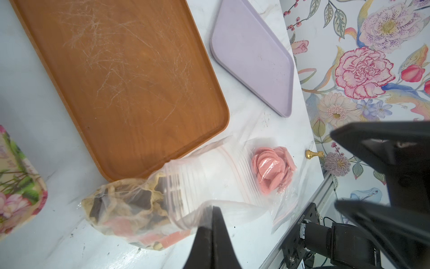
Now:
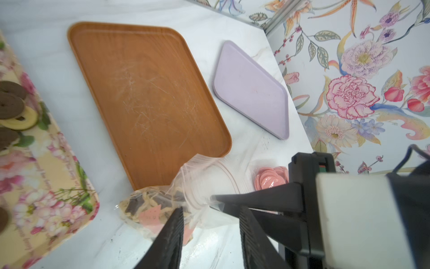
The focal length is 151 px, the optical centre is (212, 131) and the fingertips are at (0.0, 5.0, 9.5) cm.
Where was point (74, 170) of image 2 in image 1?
[4, 146]
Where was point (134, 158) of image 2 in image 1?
[100, 131]
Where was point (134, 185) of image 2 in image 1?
[101, 167]
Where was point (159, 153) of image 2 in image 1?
[138, 125]
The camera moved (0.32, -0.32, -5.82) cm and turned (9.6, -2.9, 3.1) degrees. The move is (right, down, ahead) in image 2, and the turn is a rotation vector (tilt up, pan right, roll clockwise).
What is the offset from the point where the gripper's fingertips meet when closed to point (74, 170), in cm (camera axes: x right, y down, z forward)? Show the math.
In image 1: (4, 146)
Lens distortion: small
Corrected for the turn = (4, 146) rotated by (-9.6, 2.9, -3.1) degrees = (20, 181)
Disparity in x = 20 − 74 = -54 px
Pixels from centre = 20 − 212 = -192 px
Depth = (focal length × move right − pixels from centre × move ahead) / disparity = (151 × 0.32 − (-192) × (-5.82)) / (-54) = (48.32 − 1117.44) / (-54) = -1069.12 / (-54) = 19.8 cm
Right of the camera ≈ -18.1 cm
Down from the camera ≈ 4.9 cm
From the fingertips = (right, down, depth) − fingertips = (-18.1, 4.9, 19.8) − (0.0, 5.0, 9.5) = (-18.1, -0.1, 10.3) cm
Between the fingers? no
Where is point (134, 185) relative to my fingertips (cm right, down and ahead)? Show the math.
In image 1: (101, 167)
Lens distortion: small
Corrected for the turn = (101, 167) rotated by (-9.6, 2.9, -3.1) degrees = (109, 199)
Disparity in x = 109 − 134 = -25 px
Pixels from centre = 109 − 212 = -103 px
Depth = (focal length × move right − pixels from centre × move ahead) / disparity = (151 × 0.32 − (-103) × (-5.82)) / (-25) = (48.32 − 599.46) / (-25) = -551.14 / (-25) = 22.0 cm
Right of the camera ≈ -11.5 cm
Down from the camera ≈ 7.4 cm
From the fingertips = (right, down, depth) − fingertips = (-11.5, 7.4, 22.0) − (0.0, 5.0, 9.5) = (-11.5, 2.4, 12.5) cm
Between the fingers? no
